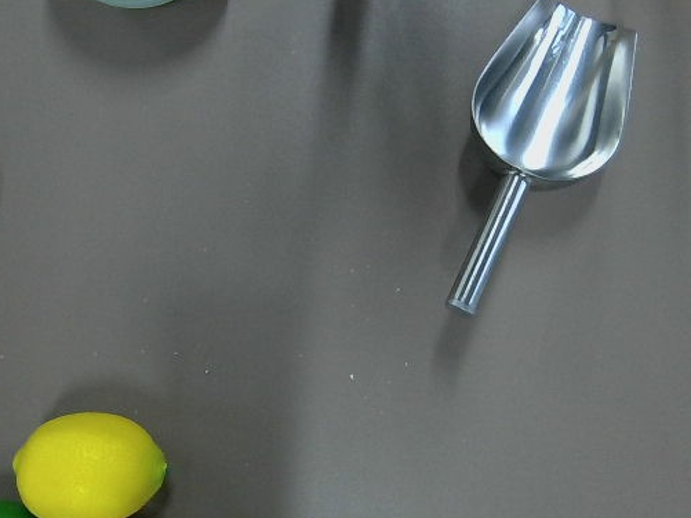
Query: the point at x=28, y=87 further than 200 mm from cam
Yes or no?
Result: Yes.
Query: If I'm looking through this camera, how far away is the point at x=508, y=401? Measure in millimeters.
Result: 424 mm.
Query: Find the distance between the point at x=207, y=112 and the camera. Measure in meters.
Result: 0.450 m.
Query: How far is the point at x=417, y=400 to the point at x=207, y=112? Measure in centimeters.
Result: 24.7 cm.
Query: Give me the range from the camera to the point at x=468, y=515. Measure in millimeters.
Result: 415 mm.
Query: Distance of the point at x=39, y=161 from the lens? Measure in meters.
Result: 0.445 m.
